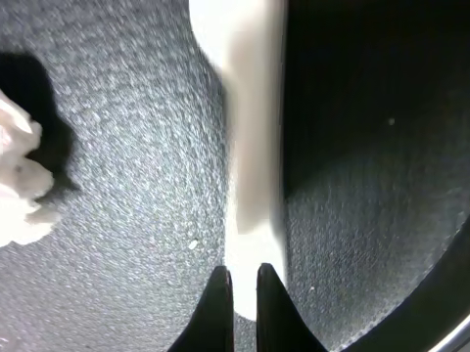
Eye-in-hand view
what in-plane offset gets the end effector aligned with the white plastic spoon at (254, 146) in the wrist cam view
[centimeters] 0.1 right, then 3.8 up
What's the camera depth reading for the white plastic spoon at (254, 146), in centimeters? 9.9
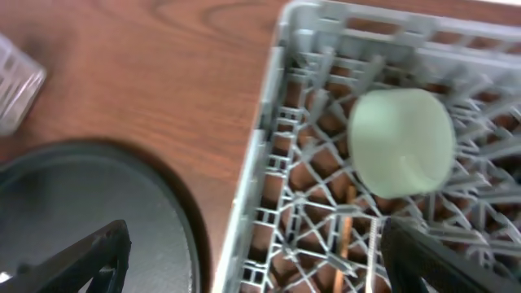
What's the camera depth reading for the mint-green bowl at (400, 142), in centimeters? 22.9
